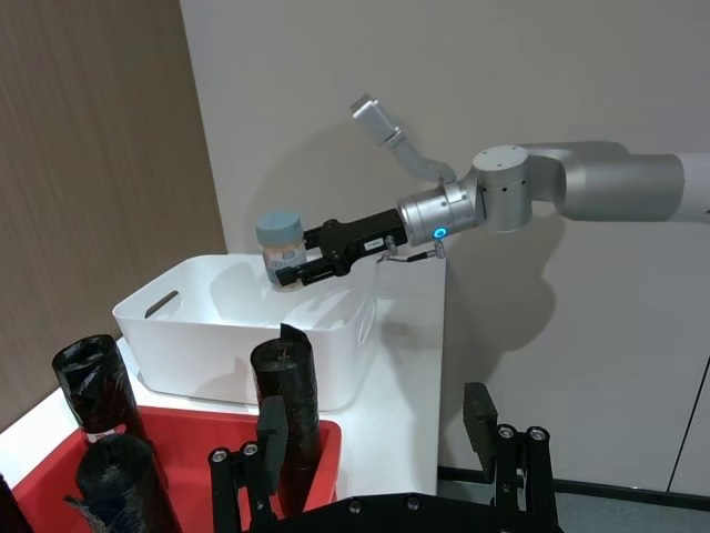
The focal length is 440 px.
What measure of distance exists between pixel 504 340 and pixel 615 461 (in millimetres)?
445

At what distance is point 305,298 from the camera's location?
0.664m

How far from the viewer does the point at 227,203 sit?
37.70 inches

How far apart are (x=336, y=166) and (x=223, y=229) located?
303mm

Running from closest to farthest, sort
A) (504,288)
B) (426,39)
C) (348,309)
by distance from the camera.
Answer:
(348,309)
(426,39)
(504,288)

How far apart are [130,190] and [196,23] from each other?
0.363 m

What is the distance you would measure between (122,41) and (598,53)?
77.5cm

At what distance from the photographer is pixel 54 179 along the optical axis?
22.14 inches

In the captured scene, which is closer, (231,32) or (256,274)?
(256,274)

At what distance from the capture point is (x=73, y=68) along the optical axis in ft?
1.921

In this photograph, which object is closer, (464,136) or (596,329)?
(464,136)

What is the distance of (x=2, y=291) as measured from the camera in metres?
0.500

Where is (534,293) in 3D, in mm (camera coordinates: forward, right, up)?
(936, 379, -71)

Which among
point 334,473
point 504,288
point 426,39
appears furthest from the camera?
point 504,288

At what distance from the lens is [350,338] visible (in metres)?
0.464

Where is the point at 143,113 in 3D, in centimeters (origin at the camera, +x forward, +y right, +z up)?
(72.1, -35.5, 24.4)

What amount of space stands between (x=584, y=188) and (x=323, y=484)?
34.5 centimetres

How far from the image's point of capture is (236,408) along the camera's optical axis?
515 mm

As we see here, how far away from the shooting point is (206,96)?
0.875 meters

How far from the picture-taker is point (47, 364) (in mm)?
558

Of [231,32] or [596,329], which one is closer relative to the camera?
[231,32]

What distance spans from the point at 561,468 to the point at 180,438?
104.4cm

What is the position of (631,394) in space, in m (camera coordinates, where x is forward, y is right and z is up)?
(0.993, 0.628, -0.307)
